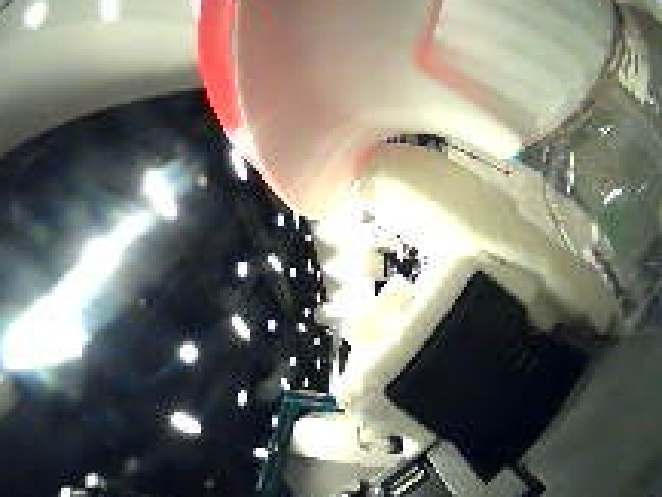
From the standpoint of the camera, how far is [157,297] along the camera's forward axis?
2.671m

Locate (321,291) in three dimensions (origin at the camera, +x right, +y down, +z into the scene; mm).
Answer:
(-285, 1359, 7322)

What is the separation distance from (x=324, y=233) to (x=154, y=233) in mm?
4595

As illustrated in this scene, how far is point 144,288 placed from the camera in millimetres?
2517

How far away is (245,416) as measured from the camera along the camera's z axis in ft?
12.789

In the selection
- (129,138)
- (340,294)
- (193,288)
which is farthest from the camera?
(340,294)

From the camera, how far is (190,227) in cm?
317.5

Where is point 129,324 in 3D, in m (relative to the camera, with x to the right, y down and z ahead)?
(-2.577, 0.993, 2.286)

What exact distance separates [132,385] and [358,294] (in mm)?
5727

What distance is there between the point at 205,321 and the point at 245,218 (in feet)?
6.634

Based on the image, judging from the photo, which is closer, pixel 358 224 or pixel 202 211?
pixel 202 211

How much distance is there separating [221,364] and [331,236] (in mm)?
4300

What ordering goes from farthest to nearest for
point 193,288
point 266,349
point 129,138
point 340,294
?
point 340,294, point 266,349, point 193,288, point 129,138

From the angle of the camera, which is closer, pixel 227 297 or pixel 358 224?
pixel 227 297

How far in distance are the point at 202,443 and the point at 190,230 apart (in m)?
3.719

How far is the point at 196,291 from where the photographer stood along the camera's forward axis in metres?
3.279

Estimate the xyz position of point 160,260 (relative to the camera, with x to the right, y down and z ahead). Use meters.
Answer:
(-2.335, 0.173, 2.727)

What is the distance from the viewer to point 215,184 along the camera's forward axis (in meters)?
3.573

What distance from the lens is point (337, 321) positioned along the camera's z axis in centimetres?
714.7

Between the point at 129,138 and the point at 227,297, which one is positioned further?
the point at 227,297

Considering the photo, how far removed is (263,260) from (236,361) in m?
2.084

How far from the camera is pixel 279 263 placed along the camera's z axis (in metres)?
5.175

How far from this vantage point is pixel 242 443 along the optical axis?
12.051 feet
